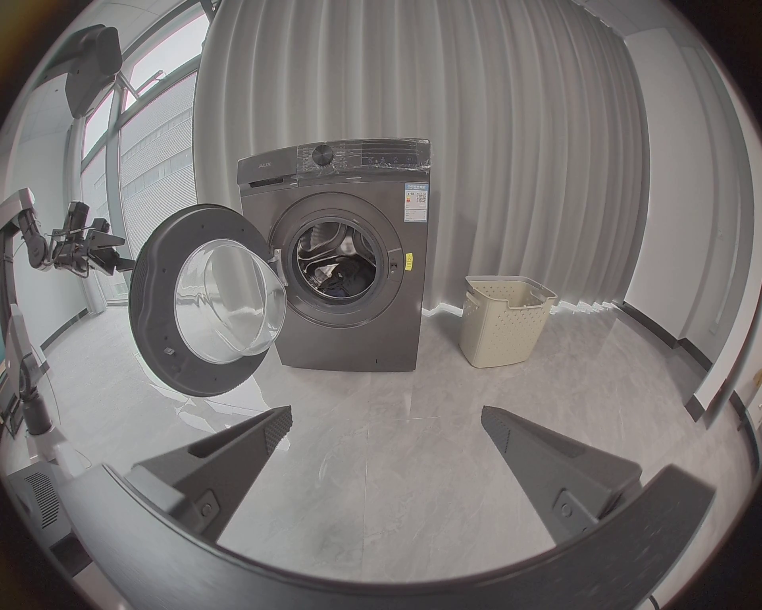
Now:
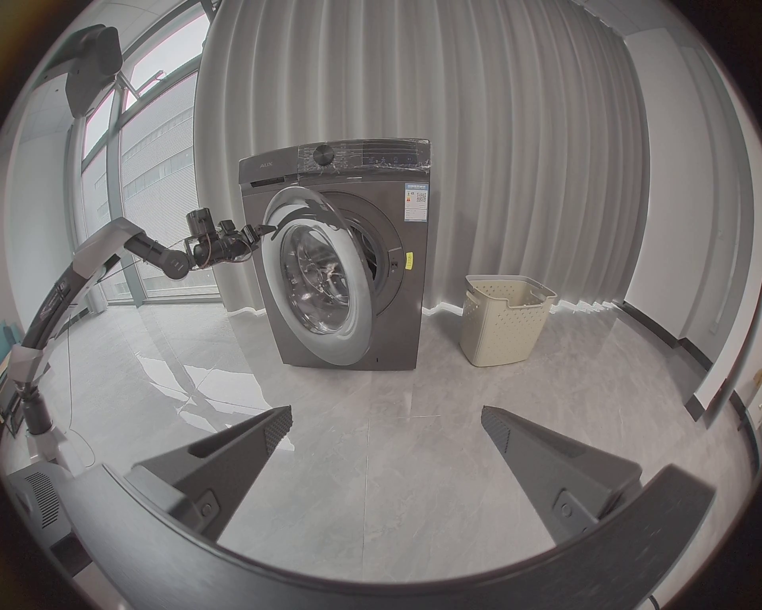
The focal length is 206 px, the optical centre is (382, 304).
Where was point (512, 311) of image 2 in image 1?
[512, 312]
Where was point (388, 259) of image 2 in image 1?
[388, 260]
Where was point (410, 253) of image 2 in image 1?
[409, 253]
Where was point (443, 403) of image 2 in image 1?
[443, 404]
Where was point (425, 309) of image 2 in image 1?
[425, 310]
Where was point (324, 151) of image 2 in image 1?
[323, 151]
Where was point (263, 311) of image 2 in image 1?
[262, 311]
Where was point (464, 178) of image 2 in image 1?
[464, 179]
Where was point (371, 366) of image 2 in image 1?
[370, 368]
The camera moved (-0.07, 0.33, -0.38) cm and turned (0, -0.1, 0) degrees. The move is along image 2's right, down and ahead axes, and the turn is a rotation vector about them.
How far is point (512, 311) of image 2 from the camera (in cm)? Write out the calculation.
Same point in image 1: (512, 312)
Lens distortion: too large to triangulate
Depth ≈ 71.4 cm
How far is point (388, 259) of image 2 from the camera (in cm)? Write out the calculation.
Same point in image 1: (388, 260)
Lens distortion: small
With the camera's turn undone = (388, 260) rotated by (0, 0.1, 0) degrees = (388, 260)
Disparity in y = 260 − 259 = 1 px, too small to triangulate
Depth ≈ 63.8 cm
